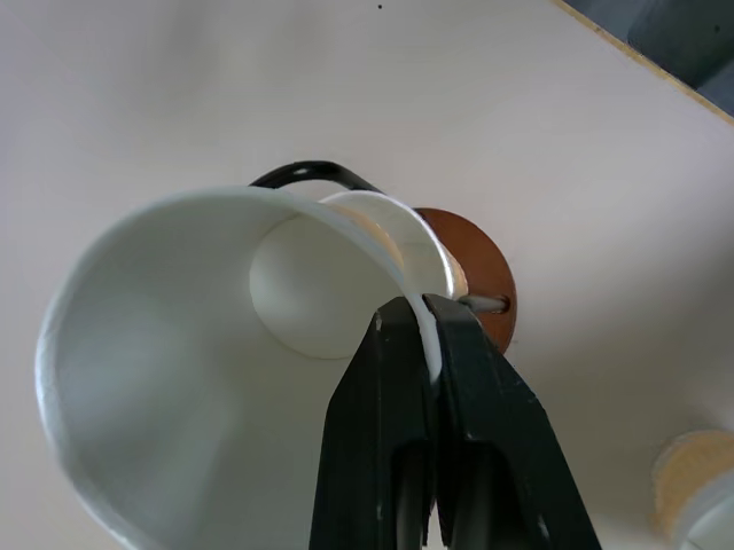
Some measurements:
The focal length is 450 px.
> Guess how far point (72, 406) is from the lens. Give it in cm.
Approximately 8.1 cm.
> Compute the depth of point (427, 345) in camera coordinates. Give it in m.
0.071 m or so.
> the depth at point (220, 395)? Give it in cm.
Looks like 12.2 cm.
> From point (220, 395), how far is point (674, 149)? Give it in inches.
Approximately 9.3 in.
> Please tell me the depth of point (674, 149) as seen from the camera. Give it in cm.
22.1 cm or so.
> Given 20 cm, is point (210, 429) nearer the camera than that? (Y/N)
Y
